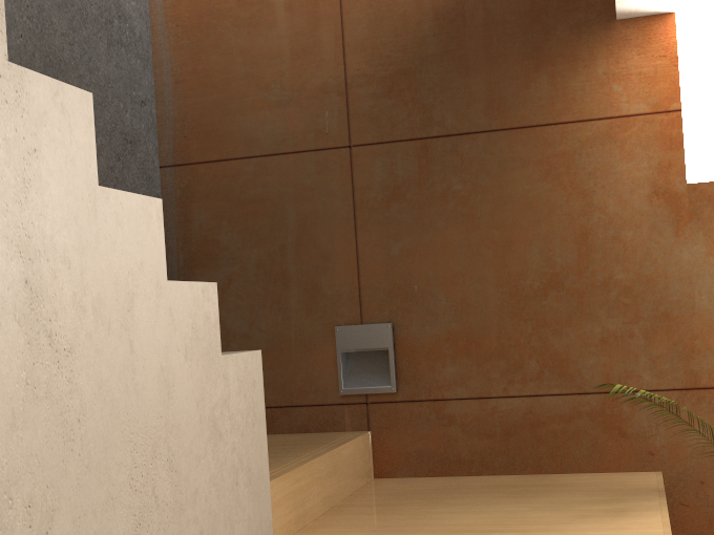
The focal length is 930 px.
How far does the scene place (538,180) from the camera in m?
3.34

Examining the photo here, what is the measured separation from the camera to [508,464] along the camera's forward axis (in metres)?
3.33

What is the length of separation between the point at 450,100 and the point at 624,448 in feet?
4.62

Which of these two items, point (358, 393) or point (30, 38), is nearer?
point (30, 38)

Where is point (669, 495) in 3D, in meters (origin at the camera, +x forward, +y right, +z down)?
(3.17, 1.09, 0.80)

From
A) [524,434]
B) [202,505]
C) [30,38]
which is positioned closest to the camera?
[202,505]

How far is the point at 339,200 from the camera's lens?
3552 mm

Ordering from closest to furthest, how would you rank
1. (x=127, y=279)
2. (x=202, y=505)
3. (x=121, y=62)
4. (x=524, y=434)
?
(x=127, y=279) → (x=202, y=505) → (x=524, y=434) → (x=121, y=62)

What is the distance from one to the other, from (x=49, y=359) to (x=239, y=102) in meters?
2.18

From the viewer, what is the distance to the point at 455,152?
3.43 meters

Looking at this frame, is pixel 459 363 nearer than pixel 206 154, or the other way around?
pixel 459 363

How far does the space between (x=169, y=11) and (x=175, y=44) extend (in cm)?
14

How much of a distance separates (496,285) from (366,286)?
0.49m

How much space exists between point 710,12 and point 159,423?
95.0 inches

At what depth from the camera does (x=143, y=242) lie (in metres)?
2.00

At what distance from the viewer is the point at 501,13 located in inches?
134

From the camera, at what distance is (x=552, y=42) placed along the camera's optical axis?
11.0ft

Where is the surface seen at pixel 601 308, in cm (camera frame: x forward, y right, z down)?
(326, 87, 15)

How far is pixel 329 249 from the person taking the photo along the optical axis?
11.7 feet

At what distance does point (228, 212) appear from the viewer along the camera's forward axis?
3.68 metres

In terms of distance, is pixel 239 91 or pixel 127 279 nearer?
pixel 127 279

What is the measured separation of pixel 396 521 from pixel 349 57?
1.76 meters

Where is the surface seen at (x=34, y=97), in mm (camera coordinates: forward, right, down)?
(1681, -562, -297)
